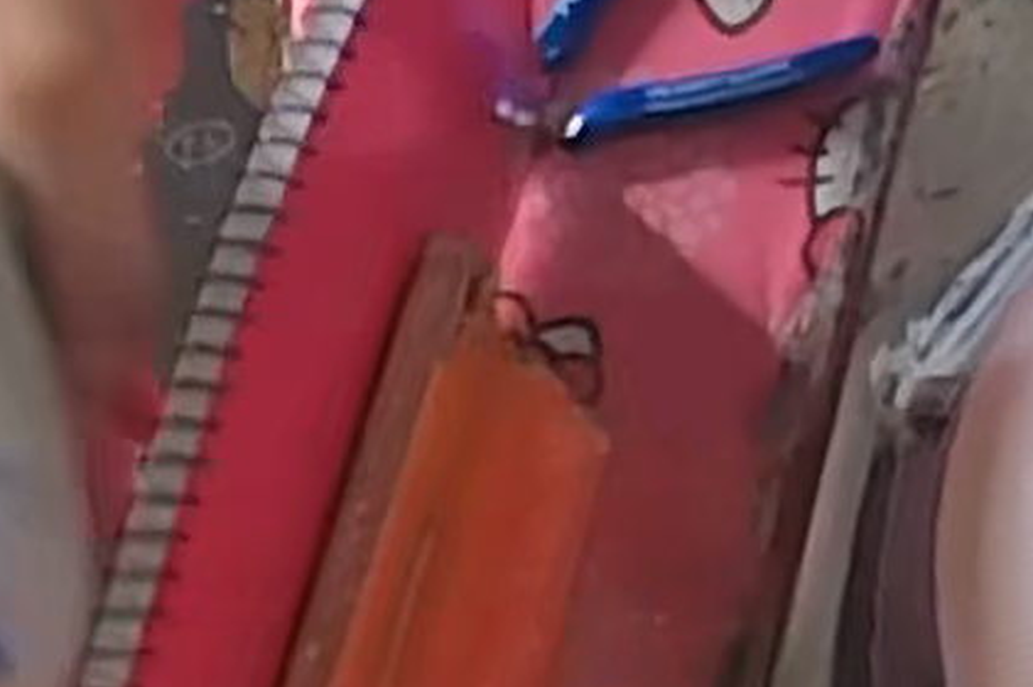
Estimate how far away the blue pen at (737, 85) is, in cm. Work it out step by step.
Opposite edges: (557, 128), (877, 53)
True span across the line of sight ≈ 9.5 cm
Apparent span = √((877 − 557)² + (128 − 53)²) = 329 px
Focal length ≈ 1790 px
Distance = focal length × true span / apparent span = 1790 × 9.5 / 329 = 51.7 cm
